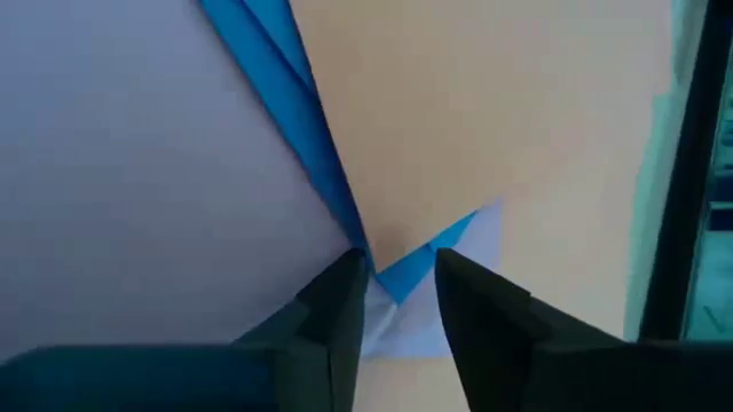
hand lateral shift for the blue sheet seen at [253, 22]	0.035m left
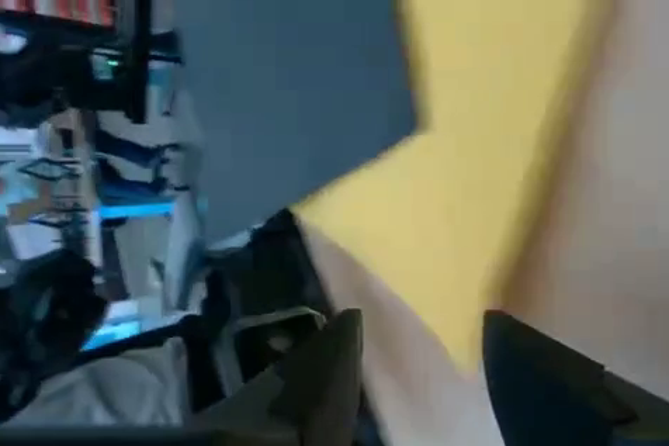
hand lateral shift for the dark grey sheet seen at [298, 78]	0.052m left
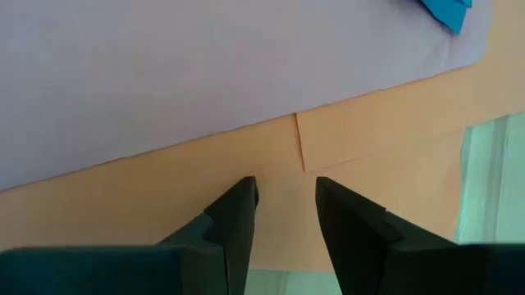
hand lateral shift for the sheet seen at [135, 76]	0.054m left
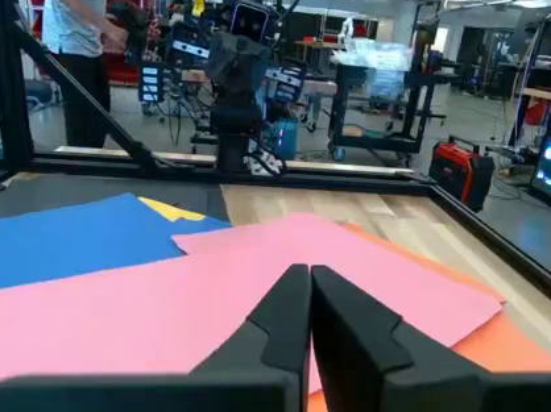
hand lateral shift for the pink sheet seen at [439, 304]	0.164m right
